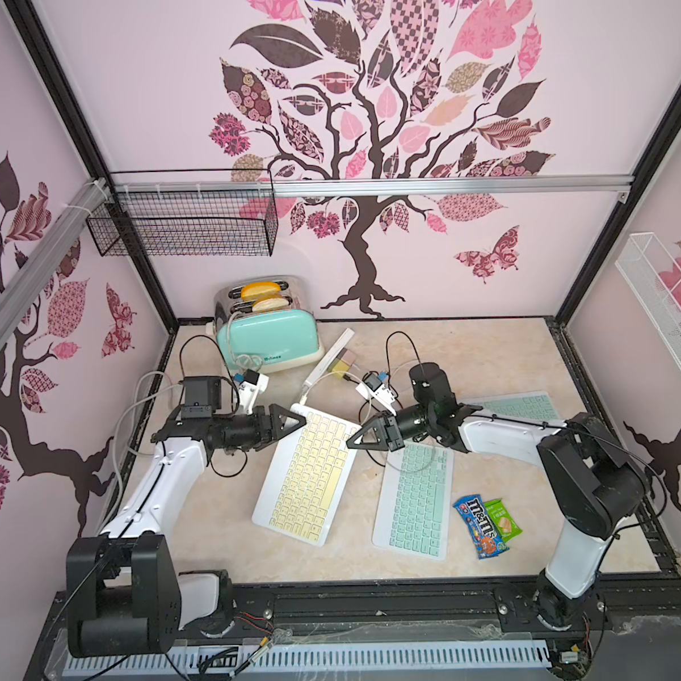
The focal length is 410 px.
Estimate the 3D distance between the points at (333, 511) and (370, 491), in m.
0.136
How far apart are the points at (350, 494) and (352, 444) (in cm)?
17.4
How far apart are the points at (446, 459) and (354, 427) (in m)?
0.277
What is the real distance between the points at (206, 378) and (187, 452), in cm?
14.8
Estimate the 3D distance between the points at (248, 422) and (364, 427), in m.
0.214
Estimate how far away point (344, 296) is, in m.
1.215
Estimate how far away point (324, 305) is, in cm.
124.8
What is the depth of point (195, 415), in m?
0.672
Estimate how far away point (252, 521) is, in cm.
79.4
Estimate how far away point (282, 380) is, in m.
1.099
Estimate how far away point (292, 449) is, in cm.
79.7
